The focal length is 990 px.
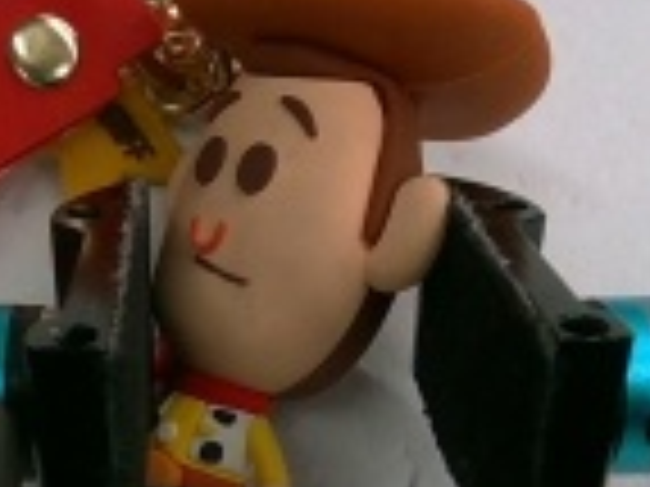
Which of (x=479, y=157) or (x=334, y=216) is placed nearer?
(x=334, y=216)

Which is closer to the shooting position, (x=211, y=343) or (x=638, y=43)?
(x=211, y=343)

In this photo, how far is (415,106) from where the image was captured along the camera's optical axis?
9.8 centimetres

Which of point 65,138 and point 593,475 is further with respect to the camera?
point 65,138

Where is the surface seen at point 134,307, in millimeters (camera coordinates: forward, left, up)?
(80, 16, -5)

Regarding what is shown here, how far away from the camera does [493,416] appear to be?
84 millimetres

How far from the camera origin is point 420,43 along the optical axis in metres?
0.092

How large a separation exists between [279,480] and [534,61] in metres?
0.045

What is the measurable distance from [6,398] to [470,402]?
40 millimetres

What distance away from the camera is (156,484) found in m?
0.088

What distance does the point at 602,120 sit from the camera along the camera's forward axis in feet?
0.434

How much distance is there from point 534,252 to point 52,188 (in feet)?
0.194

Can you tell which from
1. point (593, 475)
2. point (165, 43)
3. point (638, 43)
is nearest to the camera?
point (593, 475)

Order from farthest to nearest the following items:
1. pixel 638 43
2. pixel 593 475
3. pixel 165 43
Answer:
pixel 638 43
pixel 165 43
pixel 593 475

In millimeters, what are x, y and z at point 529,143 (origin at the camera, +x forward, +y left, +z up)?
(129, -25, 12)

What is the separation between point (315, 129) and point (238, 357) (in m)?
0.022

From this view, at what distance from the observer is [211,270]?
90mm

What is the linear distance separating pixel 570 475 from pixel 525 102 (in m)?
0.039

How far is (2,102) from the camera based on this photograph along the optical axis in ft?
0.356

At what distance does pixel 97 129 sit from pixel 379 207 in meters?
0.042

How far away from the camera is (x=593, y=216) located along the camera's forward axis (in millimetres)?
126

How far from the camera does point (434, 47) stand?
0.092 metres

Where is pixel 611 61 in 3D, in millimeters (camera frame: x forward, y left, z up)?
(137, -37, 24)
